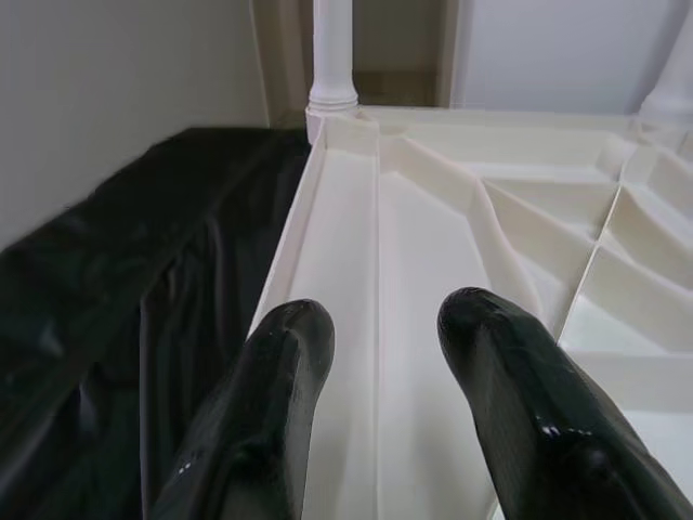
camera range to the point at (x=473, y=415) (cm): 8.5
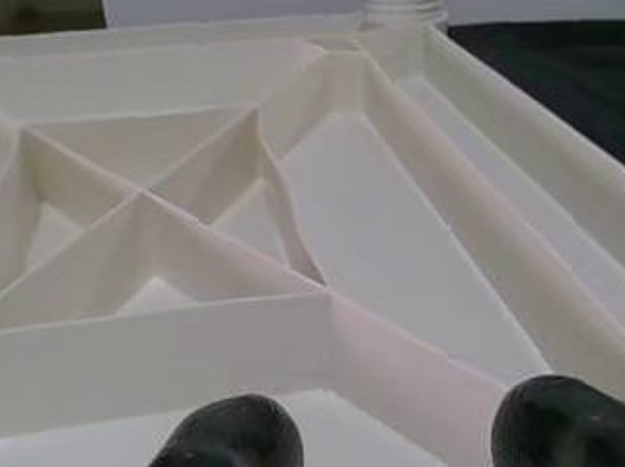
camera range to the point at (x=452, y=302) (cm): 25.6
